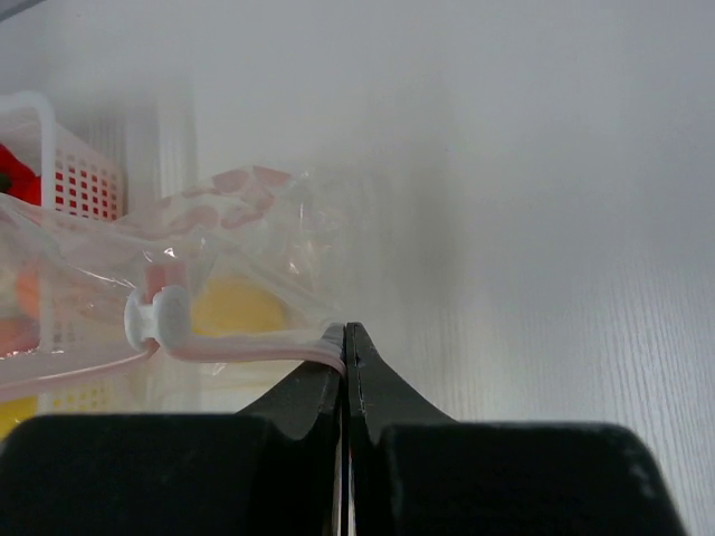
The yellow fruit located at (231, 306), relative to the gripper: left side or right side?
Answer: Left, no doubt.
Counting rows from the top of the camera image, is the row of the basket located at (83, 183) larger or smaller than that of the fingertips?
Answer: The row number is smaller for the basket located at (83, 183).
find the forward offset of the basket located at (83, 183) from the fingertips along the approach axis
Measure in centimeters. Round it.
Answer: About 23 cm, forward only.
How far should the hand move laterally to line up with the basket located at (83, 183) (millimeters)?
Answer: Roughly 244 mm to the left.
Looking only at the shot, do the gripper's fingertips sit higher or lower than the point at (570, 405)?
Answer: In the shot, the gripper's fingertips appear higher than the point at (570, 405).
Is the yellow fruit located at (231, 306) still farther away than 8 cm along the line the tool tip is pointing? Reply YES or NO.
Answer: YES.
